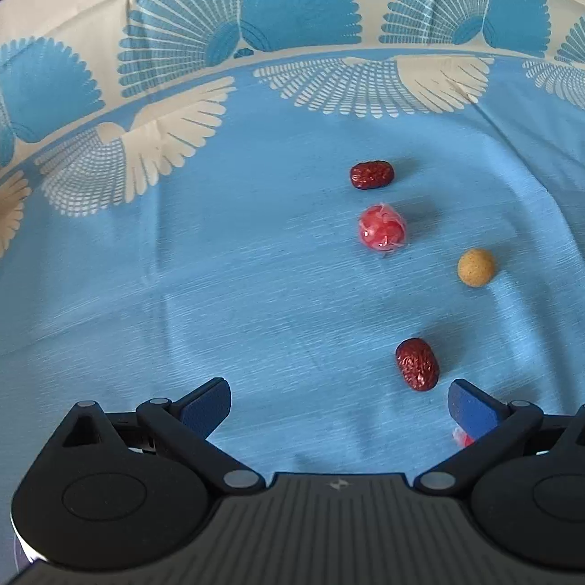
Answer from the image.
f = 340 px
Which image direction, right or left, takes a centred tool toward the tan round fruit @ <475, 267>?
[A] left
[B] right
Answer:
B
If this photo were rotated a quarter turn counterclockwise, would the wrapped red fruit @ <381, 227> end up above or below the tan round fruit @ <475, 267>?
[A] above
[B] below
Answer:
B
